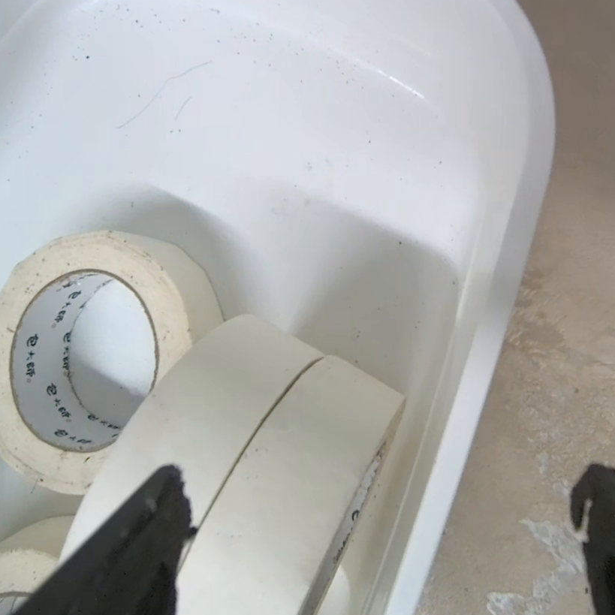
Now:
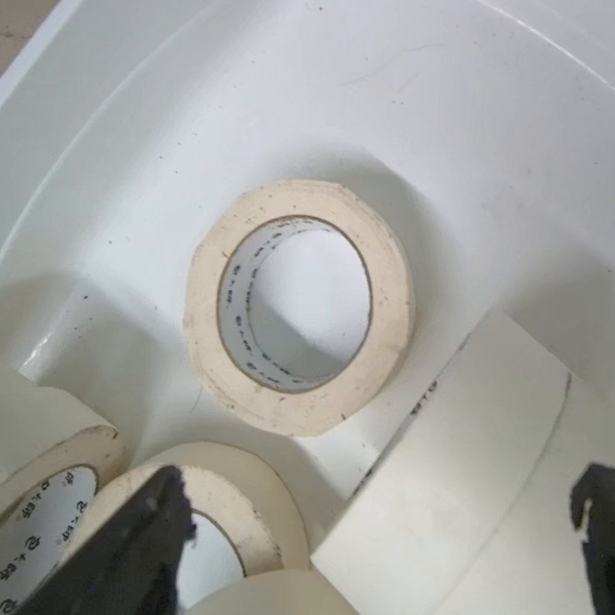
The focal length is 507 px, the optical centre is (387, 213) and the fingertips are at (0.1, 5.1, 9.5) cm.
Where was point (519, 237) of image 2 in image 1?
[311, 233]
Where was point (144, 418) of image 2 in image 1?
out of view
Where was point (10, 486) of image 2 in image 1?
out of view
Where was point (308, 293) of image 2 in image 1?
[122, 343]
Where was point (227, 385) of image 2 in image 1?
[33, 460]
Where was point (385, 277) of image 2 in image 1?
[164, 310]
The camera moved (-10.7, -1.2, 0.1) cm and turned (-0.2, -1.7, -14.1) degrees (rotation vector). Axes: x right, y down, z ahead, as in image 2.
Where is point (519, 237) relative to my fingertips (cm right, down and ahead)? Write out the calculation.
Match in image 1: (311, 233)
Lens distortion: small
Without the rotation = (311, 233) rotated by (0.2, 1.7, 14.1) degrees = (324, 214)
Parallax in x = 324 - 519 = -195 px
Pixels from centre = 324 - 387 = -63 px
Depth = (focal length * move right - pixels from centre * move ahead) / parallax = (507 * (-10.7) - (-63) * 0.1) / (-195) = (-5424.9 - (-6.3)) / (-195) = -5418.6 / (-195) = 27.8 cm
Right of the camera = (x - centre x) * depth / focal length = (519 - 387) * 27.8 / 507 = 7.2 cm
Down from the camera = (y - centre y) * depth / focal length = (237 - 213) * 27.8 / 507 = 1.3 cm
Offset = (right, down, depth) - fingertips = (7.2, 1.3, 27.8) - (0.1, 5.1, 9.5) = (7.1, -3.8, 18.3) cm
Would the fingertips close on that exact spot? no
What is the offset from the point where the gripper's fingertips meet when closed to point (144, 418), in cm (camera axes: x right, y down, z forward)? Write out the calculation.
Match in image 1: out of view, so can't triangulate
Estimated depth ~ 29.0 cm
Right of the camera ~ -13.9 cm
Down from the camera ~ 11.0 cm
Offset = (right, down, depth) - fingertips = (-13.9, 11.0, 29.0) - (0.1, 5.1, 9.5) = (-14.0, 5.9, 19.5) cm
Would the fingertips close on that exact spot? no
